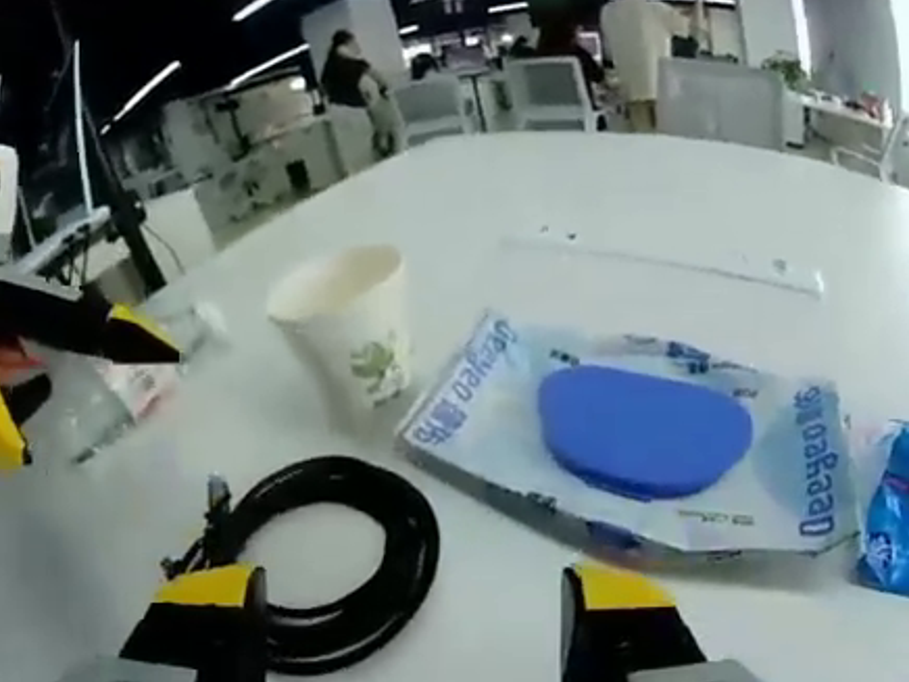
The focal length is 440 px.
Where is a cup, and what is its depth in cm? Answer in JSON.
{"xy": [345, 338], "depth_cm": 19.8}
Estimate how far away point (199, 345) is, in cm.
34.1
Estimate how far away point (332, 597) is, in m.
0.16
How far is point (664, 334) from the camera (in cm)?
23.9
